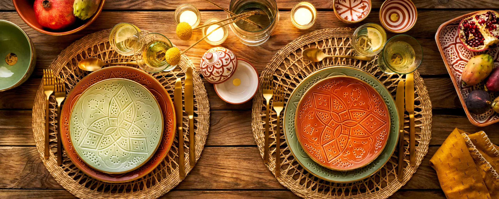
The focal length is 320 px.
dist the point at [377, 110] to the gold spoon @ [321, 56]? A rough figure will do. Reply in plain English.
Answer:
I'd say 18 cm.
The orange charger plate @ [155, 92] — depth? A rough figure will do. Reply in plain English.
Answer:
Around 73 cm.
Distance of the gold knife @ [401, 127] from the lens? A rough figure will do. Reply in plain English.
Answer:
Depth: 71 cm.
